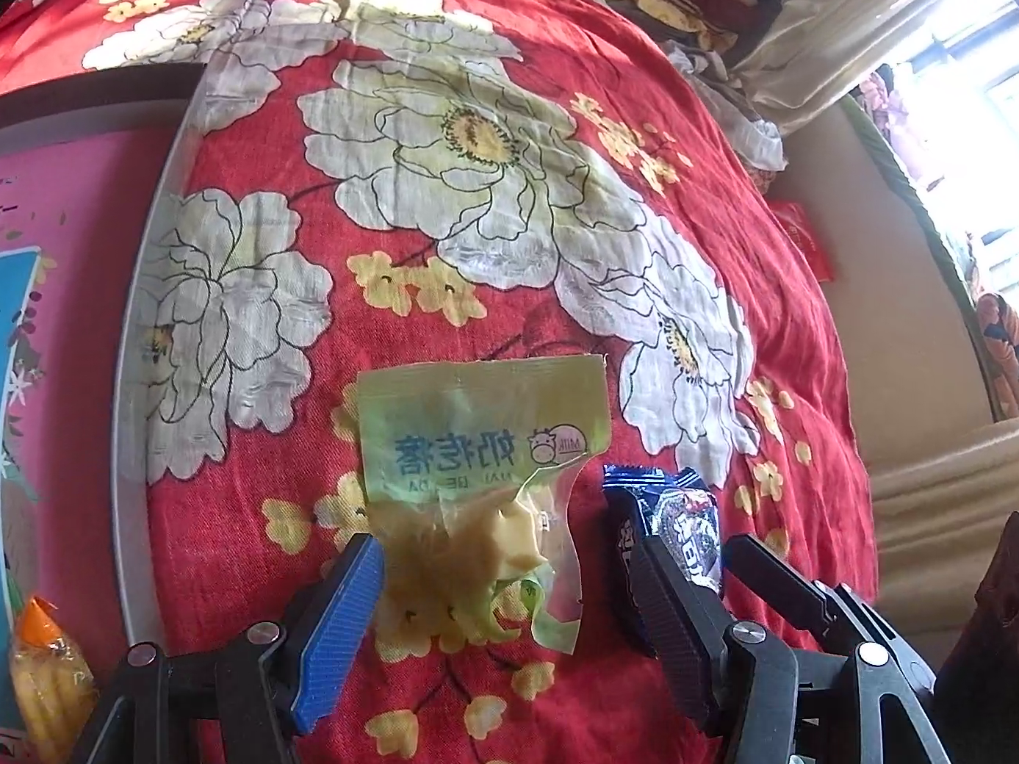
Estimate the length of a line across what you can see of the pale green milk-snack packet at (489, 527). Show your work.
Actual span ≈ 8.6 cm
Edge pixels: (481, 362), (496, 641)
Span in pixels = √((496 - 481)² + (641 - 362)²) = 279 px
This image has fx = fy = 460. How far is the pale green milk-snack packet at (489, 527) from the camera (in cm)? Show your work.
Depth = focal length × actual span / span in pixels = 460 × 8.6 / 279 = 14.2 cm
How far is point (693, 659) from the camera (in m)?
0.070
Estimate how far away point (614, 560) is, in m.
0.161
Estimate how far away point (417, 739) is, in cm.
11.3
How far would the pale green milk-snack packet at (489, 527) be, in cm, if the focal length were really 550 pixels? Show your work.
Depth = focal length × actual span / span in pixels = 550 × 8.6 / 279 = 17.0 cm
